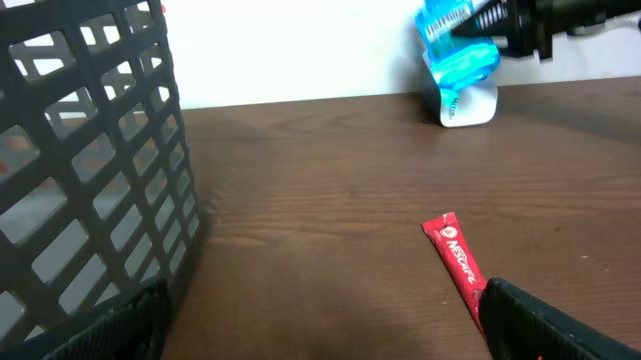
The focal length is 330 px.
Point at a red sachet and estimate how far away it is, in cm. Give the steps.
Pixel: (442, 229)
Endpoints: (453, 277), (477, 265)
Size in the image = sqrt((477 - 453)^2 + (277 - 265)^2) = 27 px
True size ≈ 2.3 cm
Distance = focal length * true size / size in the image = 330 * 2.3 / 27 = 28.1 cm
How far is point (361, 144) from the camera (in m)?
0.465
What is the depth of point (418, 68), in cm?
58.0
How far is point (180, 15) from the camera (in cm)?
49.9
